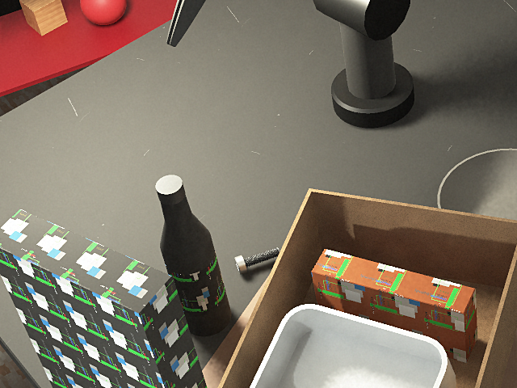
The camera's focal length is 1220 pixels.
- how far apart the box seen at (399, 300) and point (200, 20)
1: 41 cm
2: 73 cm
- 2
- Quick one: depth of the bolt seen at (254, 259)?
1: 295 cm
2: 153 cm
- 2
- distance from camera to the bottle seen at (191, 261)?
1: 87 cm
2: 138 cm
- 2
- I need to know if the box seen at (399, 300) is closer than 64 cm to the camera.
1: Yes
2: No
- 2
- What's the 3D distance the bolt seen at (254, 259) to the bottle seen at (191, 261)?
1: 17 cm
2: 25 cm
- 1
- Nearer to camera: point (471, 345), or point (95, 231)?
1: point (95, 231)
2: point (471, 345)
- 2
- Between point (193, 318) and point (196, 103), which is further from where the shot was taken?
1: point (196, 103)
2: point (193, 318)
- 1
